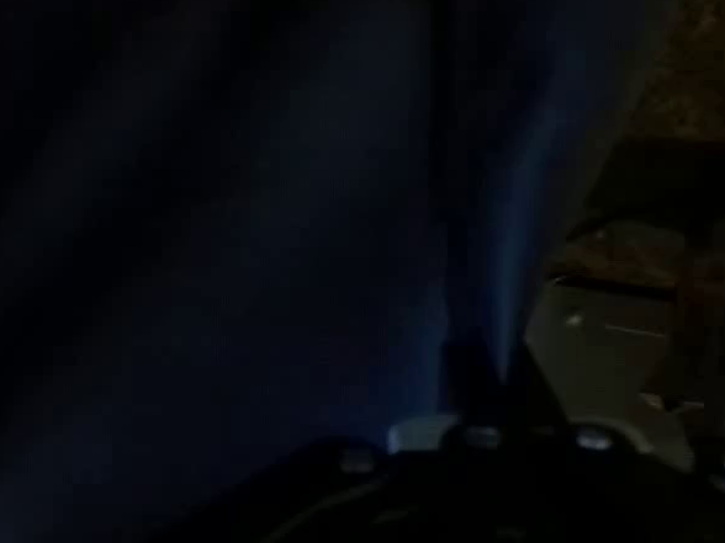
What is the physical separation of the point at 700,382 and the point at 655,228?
0.681 ft

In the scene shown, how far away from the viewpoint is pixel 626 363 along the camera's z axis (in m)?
0.988

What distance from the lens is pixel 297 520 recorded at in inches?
4.18

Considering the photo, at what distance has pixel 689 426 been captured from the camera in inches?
26.79

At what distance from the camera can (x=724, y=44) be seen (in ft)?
2.002

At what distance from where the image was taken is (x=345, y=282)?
0.625 feet

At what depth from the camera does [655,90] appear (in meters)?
0.672

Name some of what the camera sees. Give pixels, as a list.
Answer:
- curtain (211, 260)

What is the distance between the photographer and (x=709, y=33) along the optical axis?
1.981 ft

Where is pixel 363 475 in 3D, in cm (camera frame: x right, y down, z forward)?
(0.0, 2.7, 11.6)

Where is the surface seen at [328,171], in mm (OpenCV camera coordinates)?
(-7, -21, 195)

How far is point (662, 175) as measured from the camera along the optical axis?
77.2 centimetres

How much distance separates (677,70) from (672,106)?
4.5 cm
